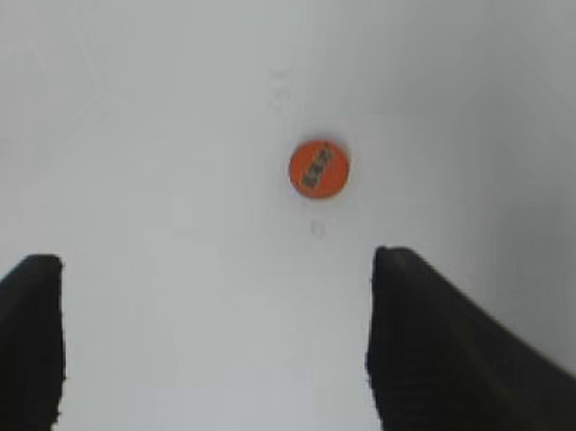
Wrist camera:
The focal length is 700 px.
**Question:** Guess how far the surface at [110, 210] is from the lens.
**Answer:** about 36.8 centimetres

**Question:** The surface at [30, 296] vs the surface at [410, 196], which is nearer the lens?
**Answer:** the surface at [30, 296]

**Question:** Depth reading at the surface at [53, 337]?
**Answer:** about 11.3 centimetres

